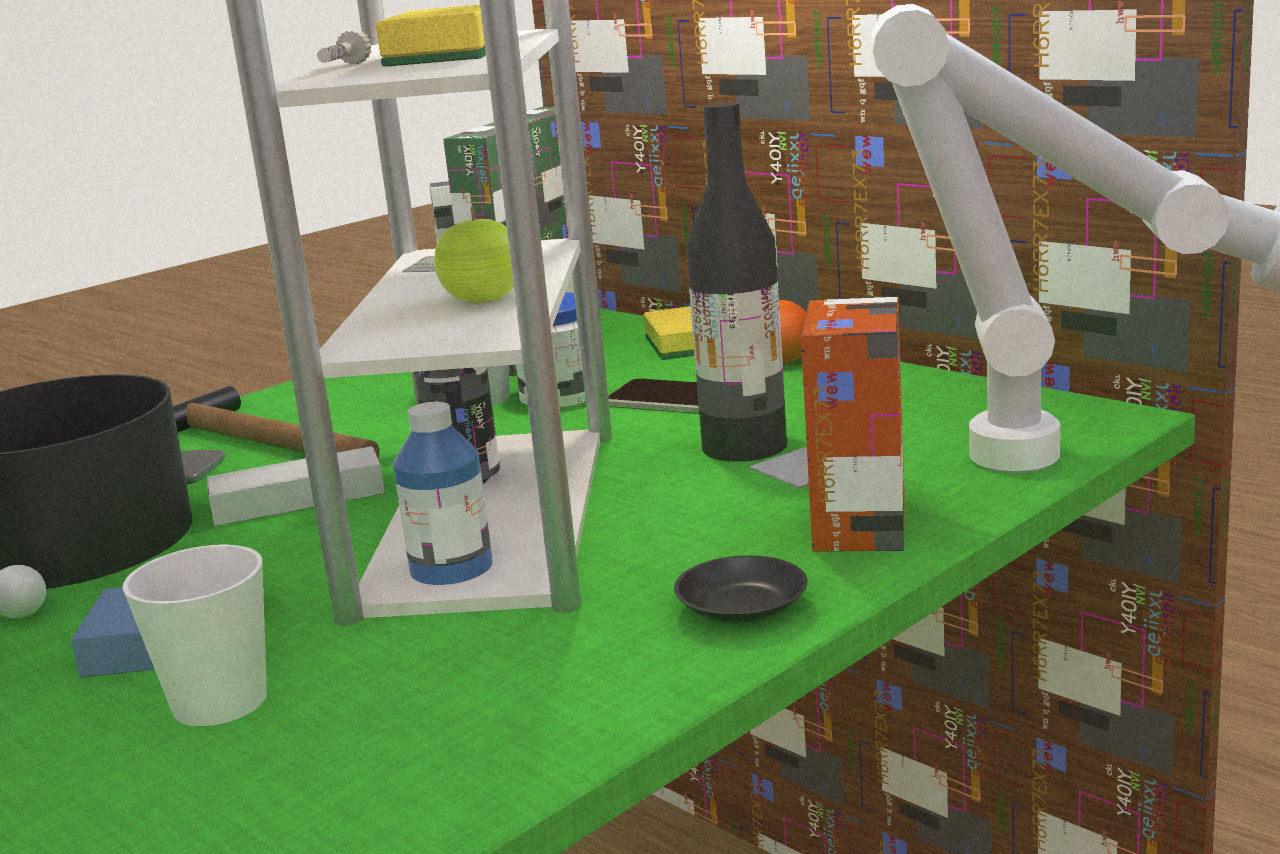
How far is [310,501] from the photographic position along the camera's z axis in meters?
1.26

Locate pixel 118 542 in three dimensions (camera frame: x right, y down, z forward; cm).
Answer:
(-41.2, 9.1, 116.4)

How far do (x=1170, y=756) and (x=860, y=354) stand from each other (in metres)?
0.68

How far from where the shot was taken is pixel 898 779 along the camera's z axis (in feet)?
5.71

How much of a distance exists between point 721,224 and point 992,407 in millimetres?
268

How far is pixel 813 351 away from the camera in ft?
3.40

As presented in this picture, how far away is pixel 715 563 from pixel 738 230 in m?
0.31

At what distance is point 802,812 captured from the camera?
1.88 metres

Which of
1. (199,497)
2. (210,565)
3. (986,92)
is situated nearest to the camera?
(210,565)

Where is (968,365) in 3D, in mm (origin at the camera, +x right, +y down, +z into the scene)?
(333, -62, 1492)

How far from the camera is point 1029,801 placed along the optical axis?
160.6 centimetres

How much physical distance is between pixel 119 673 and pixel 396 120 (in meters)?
0.53

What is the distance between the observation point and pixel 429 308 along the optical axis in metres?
1.11

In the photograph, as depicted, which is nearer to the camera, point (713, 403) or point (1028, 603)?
point (713, 403)

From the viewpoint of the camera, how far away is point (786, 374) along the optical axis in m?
1.50

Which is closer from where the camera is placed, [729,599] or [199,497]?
[729,599]

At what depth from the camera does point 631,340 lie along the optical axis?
5.470 ft
